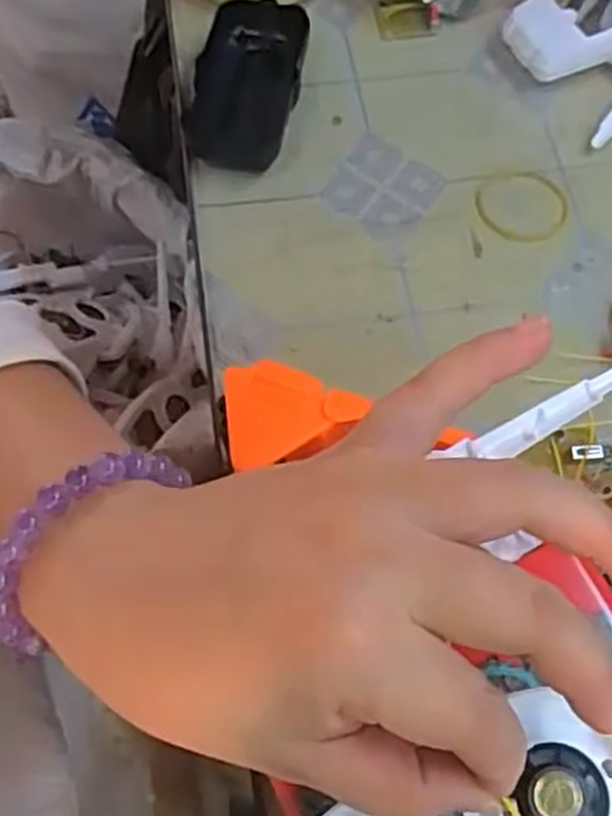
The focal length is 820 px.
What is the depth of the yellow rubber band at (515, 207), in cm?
43.4
